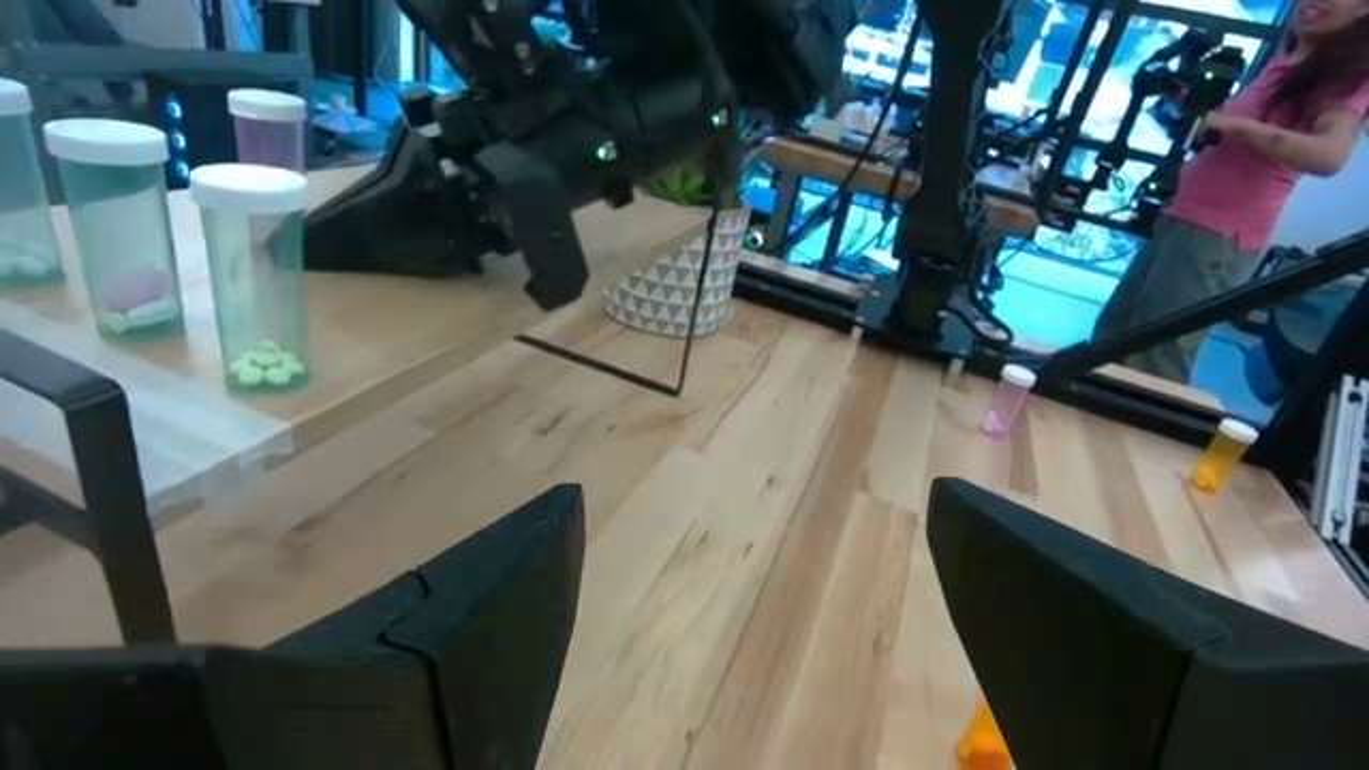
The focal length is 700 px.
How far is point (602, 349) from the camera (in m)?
0.608
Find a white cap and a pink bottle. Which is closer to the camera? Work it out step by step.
White cap: pixel (88, 140), depth ≈ 19.1 cm
Pink bottle: pixel (1019, 381), depth ≈ 59.6 cm
Depths: 19.1 < 59.6
Closer: white cap
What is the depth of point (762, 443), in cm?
52.6
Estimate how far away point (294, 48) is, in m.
3.240
